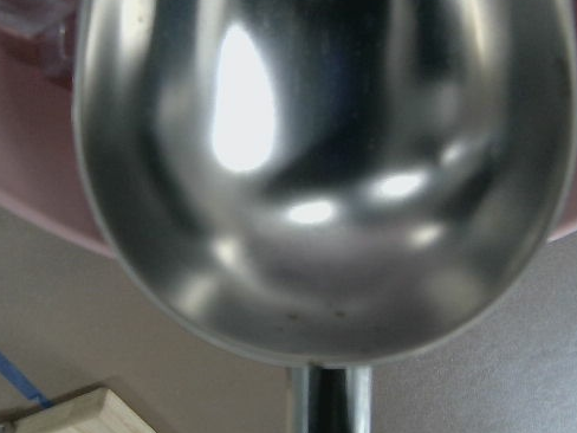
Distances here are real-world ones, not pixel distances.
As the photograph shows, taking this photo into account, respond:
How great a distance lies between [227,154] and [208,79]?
0.051 ft

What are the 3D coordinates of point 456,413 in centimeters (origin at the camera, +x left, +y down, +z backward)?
(-9.6, 11.2, -32.1)

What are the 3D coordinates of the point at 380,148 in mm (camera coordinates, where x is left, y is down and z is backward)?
(-19, -14, -113)

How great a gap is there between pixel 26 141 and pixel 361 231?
80mm

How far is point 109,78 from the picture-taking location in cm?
10.7

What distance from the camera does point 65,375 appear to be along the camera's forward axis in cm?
29.4

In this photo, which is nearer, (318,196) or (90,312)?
(318,196)

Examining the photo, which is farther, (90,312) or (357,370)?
(90,312)

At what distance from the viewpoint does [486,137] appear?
0.11m

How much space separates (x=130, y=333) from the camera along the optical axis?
0.28 m

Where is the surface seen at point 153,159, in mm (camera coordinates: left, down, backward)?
(28, -12, -110)

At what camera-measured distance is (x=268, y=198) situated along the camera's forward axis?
0.11m

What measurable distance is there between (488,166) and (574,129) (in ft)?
0.07

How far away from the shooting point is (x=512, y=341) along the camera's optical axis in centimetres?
28.9

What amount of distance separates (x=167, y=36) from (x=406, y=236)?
6.3 centimetres

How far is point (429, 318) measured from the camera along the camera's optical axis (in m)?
0.11

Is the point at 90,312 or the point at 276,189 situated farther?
the point at 90,312

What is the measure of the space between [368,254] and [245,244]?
0.03m

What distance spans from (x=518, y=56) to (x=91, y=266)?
0.666ft

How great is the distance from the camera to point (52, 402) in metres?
0.31

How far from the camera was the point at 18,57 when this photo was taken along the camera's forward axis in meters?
0.13
